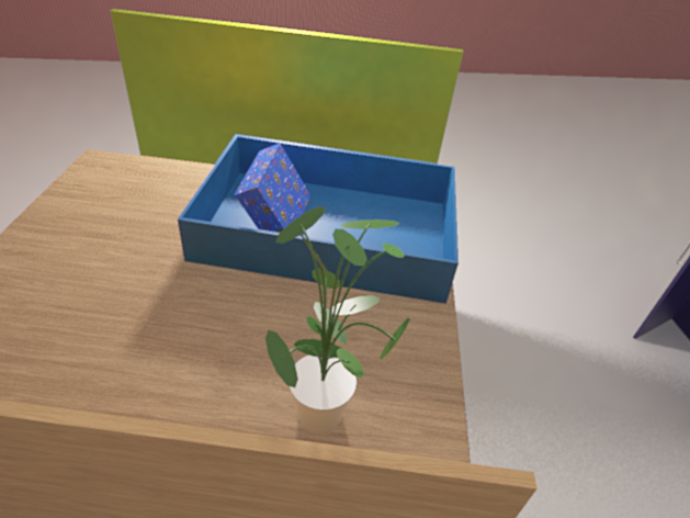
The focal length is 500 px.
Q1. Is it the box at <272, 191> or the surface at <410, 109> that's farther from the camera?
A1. the surface at <410, 109>

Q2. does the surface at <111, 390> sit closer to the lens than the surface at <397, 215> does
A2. yep

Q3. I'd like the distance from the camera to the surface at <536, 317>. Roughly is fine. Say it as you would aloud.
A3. two hundred seventeen centimetres

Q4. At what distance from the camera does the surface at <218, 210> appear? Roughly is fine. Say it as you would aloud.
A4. one hundred twenty-nine centimetres

